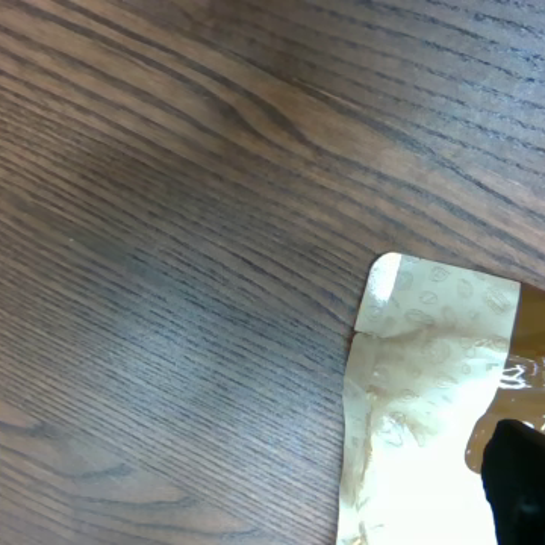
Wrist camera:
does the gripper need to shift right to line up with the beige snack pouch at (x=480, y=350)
yep
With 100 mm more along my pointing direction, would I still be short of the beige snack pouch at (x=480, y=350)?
nope
